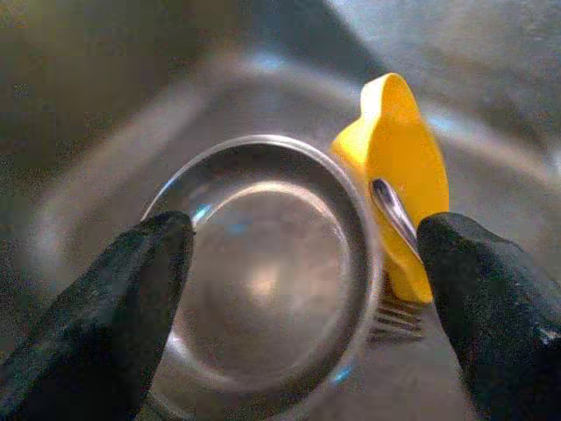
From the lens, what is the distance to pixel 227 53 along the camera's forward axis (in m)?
0.337

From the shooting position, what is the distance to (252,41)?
1.085 feet

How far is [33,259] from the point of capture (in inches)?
9.86

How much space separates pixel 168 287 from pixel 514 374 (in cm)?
6.9

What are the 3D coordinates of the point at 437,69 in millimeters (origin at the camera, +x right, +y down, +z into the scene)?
(122, -105, 268)

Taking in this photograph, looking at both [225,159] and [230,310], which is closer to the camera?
[230,310]

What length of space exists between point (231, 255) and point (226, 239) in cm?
1.2

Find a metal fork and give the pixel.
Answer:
(393, 215)

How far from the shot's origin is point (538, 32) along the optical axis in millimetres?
217

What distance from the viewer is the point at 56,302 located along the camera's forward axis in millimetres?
62

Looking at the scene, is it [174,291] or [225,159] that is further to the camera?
[225,159]

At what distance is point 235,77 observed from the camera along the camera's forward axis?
34.4 cm

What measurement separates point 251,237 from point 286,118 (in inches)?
6.02

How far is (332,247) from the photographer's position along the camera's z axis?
195 mm

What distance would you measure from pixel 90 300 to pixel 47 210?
0.817 ft

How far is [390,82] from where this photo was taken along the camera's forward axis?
0.215 m

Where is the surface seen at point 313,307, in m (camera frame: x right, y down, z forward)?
(0.018, 0.052, 0.182)
